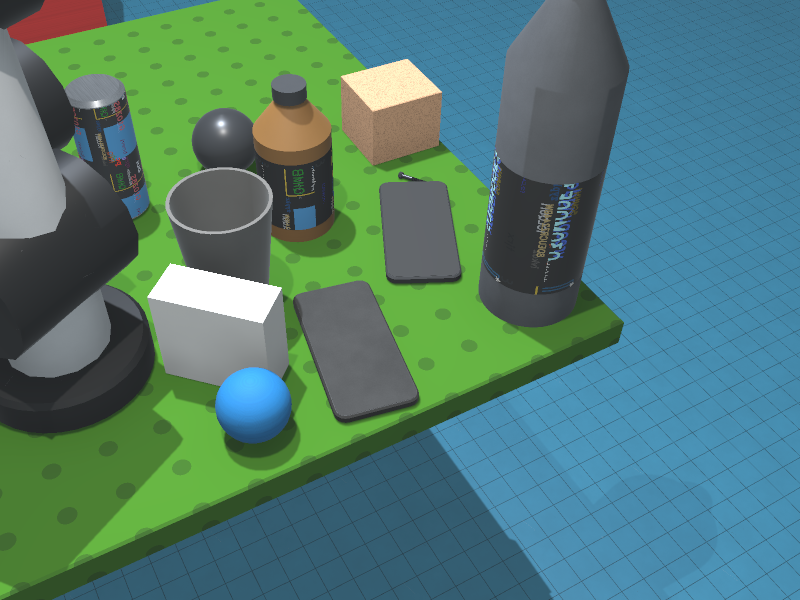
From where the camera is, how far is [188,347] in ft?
2.298

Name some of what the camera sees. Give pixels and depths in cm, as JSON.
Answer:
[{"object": "ball", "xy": [253, 405], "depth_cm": 64.9}, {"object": "phone", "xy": [354, 351], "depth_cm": 74.4}]

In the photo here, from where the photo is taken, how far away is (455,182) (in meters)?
0.921

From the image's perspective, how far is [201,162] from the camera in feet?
2.933

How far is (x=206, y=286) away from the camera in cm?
68.0

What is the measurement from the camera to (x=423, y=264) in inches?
32.32

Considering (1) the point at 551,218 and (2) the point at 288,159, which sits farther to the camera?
(2) the point at 288,159

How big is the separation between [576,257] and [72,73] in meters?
0.654

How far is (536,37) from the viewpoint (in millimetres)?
618

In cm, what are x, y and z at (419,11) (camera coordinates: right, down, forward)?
(6.1, -90.9, 284.2)

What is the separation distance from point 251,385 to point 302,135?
239mm

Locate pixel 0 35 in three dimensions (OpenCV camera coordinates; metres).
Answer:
(-0.236, -0.157, 0.534)

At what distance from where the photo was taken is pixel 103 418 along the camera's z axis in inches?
27.33

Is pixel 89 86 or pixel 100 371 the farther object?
pixel 89 86

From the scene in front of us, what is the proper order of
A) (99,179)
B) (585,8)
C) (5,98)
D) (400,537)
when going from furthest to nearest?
(400,537), (99,179), (585,8), (5,98)

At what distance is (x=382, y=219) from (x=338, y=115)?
19.3 centimetres

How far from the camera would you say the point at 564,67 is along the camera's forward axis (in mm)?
611

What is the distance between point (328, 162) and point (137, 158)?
0.181m
